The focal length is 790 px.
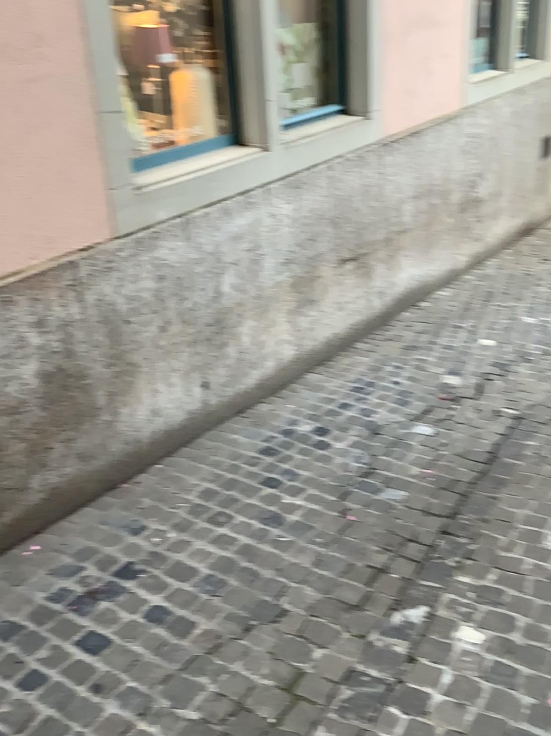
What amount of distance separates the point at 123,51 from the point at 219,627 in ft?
7.21

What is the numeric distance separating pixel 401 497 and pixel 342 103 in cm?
242

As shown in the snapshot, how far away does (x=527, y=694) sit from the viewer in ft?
7.02

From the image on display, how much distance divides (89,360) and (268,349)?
45.6 inches

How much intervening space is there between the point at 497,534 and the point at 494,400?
4.21 ft

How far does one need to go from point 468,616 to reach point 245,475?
1163mm

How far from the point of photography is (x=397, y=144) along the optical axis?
4641mm

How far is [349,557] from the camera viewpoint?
277 centimetres

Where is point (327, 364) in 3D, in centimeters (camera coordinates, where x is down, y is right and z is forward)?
(-2, 28, 435)

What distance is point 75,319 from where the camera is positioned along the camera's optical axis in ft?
9.16

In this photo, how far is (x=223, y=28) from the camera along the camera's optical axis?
11.8 feet

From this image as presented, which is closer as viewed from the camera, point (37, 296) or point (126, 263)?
point (37, 296)

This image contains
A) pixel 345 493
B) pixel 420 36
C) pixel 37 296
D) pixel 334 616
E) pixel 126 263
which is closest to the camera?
pixel 334 616

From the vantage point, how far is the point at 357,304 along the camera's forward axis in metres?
4.51

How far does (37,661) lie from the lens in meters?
2.26

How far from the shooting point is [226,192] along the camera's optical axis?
11.2 feet

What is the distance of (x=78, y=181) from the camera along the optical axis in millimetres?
2716

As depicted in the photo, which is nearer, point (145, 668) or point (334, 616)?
point (145, 668)

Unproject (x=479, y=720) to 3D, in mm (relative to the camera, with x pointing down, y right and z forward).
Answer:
(911, 528, 2062)

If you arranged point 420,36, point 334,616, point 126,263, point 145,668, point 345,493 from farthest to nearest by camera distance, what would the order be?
1. point 420,36
2. point 345,493
3. point 126,263
4. point 334,616
5. point 145,668

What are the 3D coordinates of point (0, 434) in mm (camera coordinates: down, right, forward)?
(215, -894, 2603)

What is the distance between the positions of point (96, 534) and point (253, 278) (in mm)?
1378

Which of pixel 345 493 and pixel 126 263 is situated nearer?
pixel 126 263
